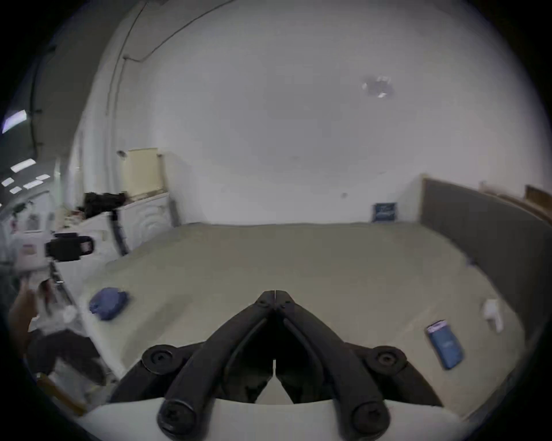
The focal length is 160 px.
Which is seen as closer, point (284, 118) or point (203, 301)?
point (203, 301)

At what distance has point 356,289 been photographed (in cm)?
45.9

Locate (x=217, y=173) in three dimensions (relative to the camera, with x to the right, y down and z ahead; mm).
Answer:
(-493, -403, 1290)

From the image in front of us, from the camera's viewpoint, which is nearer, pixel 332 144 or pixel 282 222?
pixel 332 144

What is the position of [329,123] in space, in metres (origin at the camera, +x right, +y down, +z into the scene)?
(0.361, -0.663, 0.946)

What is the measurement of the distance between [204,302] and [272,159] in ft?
3.29

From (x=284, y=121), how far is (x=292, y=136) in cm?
12.7

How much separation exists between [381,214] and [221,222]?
1310 mm

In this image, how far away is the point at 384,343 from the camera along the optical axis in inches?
10.14

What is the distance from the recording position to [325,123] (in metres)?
0.95

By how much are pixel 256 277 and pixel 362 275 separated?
39.5 centimetres

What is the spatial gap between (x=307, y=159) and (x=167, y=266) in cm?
107.7

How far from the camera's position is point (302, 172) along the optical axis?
3.625 feet

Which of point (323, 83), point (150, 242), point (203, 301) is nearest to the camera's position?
point (203, 301)

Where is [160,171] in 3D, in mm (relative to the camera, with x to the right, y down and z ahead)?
(-1216, -523, 1393)

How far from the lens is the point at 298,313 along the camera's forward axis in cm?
8.0

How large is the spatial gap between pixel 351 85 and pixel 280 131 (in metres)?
0.64

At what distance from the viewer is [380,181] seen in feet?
3.17

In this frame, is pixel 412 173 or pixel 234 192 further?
pixel 234 192

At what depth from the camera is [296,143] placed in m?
1.05

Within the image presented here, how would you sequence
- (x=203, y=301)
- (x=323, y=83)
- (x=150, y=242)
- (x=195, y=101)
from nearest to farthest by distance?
(x=203, y=301), (x=323, y=83), (x=150, y=242), (x=195, y=101)

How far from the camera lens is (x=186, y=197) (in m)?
1.47

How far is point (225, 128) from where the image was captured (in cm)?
115.3
